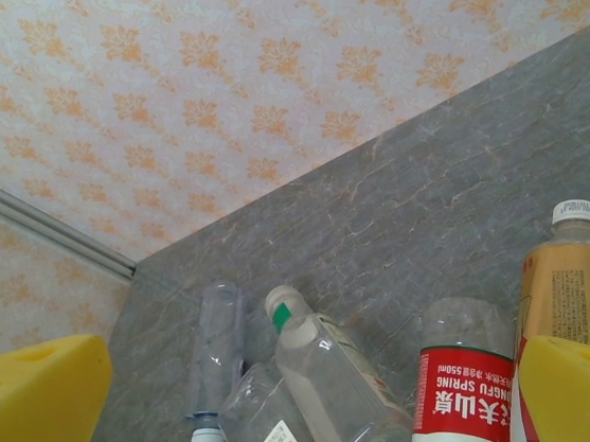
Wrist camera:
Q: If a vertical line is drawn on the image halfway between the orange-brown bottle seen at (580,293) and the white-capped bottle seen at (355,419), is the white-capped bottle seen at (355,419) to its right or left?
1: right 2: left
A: 2
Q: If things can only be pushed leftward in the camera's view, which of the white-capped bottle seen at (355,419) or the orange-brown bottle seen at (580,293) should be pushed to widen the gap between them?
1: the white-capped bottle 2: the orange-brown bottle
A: 1
